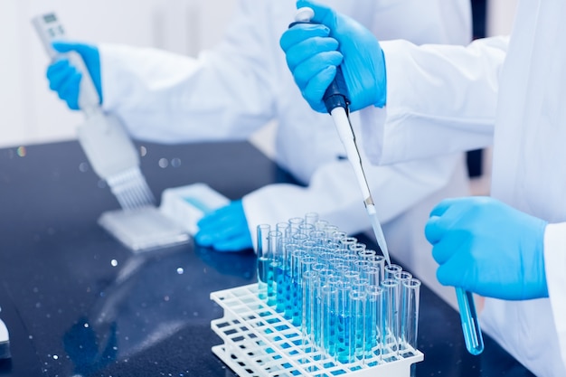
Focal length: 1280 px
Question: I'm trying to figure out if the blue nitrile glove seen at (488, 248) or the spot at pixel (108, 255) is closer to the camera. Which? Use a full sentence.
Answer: Looking at the blue nitrile glove seen at (488, 248) and the spot at pixel (108, 255), the camera sits closer to the blue nitrile glove seen at (488, 248).

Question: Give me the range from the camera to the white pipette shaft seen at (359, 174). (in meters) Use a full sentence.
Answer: From where the picture was taken, the white pipette shaft seen at (359, 174) is about 1.221 meters away.

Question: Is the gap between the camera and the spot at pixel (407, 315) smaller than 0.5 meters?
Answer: no

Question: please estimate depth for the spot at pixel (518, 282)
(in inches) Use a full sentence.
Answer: The distance from the camera to the spot at pixel (518, 282) is 45.4 inches.

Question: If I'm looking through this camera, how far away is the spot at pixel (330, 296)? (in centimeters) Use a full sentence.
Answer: The spot at pixel (330, 296) has a depth from the camera of 116.1 centimeters.

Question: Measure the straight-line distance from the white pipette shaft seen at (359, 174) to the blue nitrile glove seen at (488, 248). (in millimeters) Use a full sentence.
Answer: As the crow flies, the white pipette shaft seen at (359, 174) to the blue nitrile glove seen at (488, 248) is 148 millimeters.

